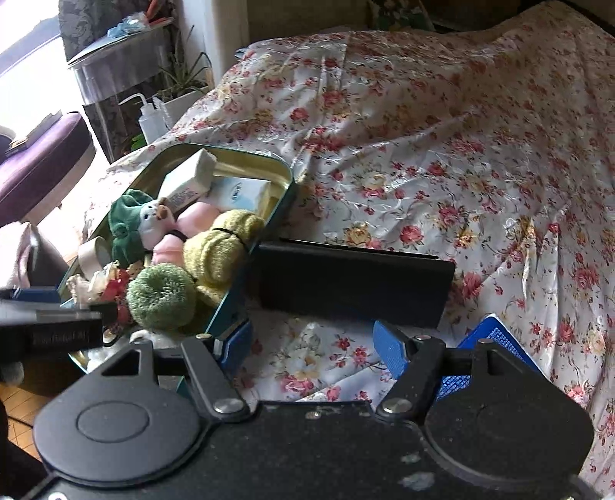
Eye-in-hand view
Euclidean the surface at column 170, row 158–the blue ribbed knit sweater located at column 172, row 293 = Not in this picture
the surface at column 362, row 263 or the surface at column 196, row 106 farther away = The surface at column 196, row 106
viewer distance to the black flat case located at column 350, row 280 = 23.4 centimeters
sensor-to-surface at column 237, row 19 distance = 39.5 centimeters
